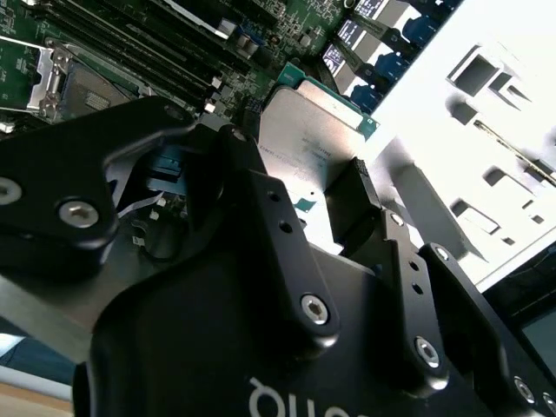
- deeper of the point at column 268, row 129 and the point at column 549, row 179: The point at column 549, row 179.
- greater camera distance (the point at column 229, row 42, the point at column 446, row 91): The point at column 446, row 91.
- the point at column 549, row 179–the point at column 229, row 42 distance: 33 centimetres.
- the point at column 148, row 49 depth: 28 centimetres.
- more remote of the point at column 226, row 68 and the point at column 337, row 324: The point at column 226, row 68.
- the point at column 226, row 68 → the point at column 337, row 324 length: 27 centimetres.
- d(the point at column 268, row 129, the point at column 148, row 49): 20 centimetres.
